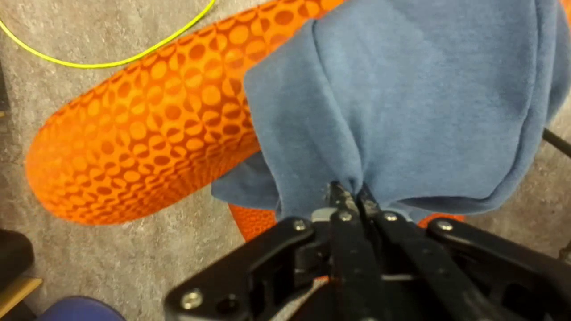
[INFO] the spot at pixel 166,302 distance from viewpoint: 0.084 m
[INFO] the spot at pixel 93,282 range from camera: 1.549 m
[INFO] nearer item, the spot at pixel 21,240 vs the spot at pixel 138,90: the spot at pixel 138,90
[INFO] nearer the camera, the spot at pixel 350,207 or the spot at pixel 148,157: the spot at pixel 350,207
[INFO] viewer distance to the spot at pixel 18,186: 1.411 m
[INFO] direct distance the spot at pixel 166,302–the spot at pixel 21,240: 1.844 m
